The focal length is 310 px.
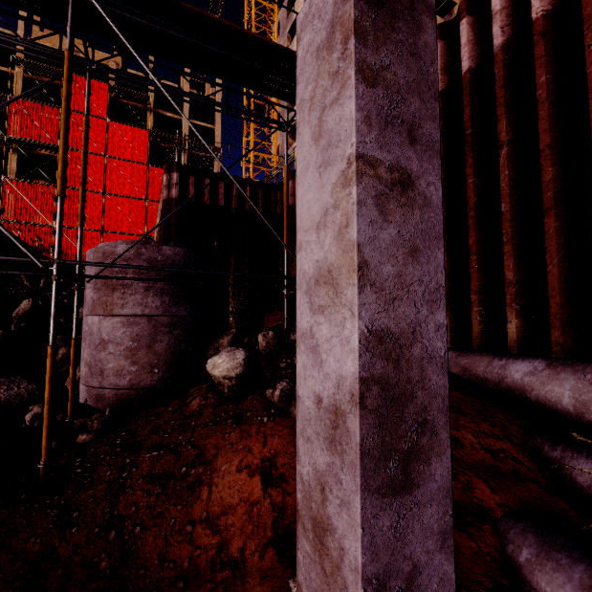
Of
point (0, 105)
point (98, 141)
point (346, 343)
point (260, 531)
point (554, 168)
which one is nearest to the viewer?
point (346, 343)

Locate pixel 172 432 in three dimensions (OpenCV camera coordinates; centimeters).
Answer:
(-179, 200, 444)

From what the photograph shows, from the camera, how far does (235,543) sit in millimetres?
2786

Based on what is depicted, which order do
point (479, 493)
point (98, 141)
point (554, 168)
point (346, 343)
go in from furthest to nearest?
point (98, 141), point (554, 168), point (479, 493), point (346, 343)

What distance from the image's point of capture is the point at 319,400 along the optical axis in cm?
164

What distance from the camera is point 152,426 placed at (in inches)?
190

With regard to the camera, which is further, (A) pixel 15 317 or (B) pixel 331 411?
(A) pixel 15 317

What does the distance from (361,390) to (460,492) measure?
6.35 feet

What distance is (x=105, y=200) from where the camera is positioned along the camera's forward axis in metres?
31.7

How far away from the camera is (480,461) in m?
2.74

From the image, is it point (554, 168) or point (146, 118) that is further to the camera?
point (146, 118)

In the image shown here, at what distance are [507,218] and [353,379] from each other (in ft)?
13.9

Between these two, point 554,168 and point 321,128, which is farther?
point 554,168

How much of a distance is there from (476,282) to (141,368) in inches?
251

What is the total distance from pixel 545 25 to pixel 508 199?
2191 mm

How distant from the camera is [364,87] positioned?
150 cm

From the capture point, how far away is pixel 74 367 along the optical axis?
17.0 feet

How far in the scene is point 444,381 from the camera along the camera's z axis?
1615 mm

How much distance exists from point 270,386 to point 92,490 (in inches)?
95.5

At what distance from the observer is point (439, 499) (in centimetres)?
154

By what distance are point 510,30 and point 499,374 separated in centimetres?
487

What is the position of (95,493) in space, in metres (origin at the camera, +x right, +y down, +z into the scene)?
(-2.32, 2.29, 3.52)

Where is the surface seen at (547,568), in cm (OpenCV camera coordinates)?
(155, 168, 189)
